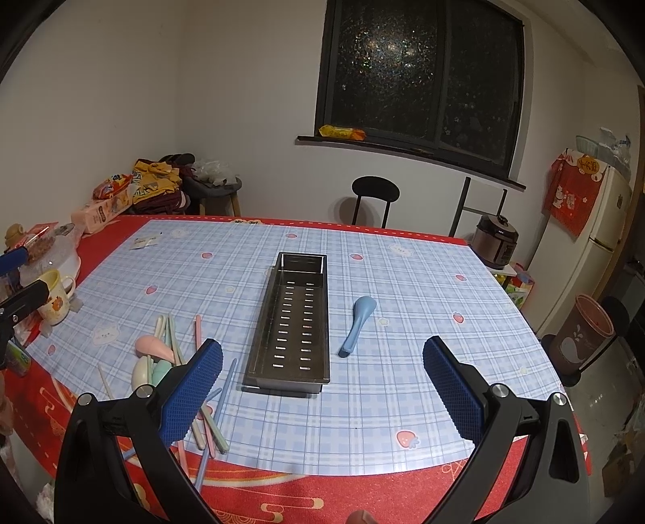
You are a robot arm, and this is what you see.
[INFO] depth margin the spot at (223, 146) over the metal tray at pixel (292, 323) (mm): 836
[INFO] the spot at (335, 230) observed depth (mm): 696
[INFO] distance between the metal tray at pixel (292, 323) and the spot at (201, 301) (mm): 176
[INFO] Distance (the spot at (489, 156), the spot at (303, 269)) (mm): 1667
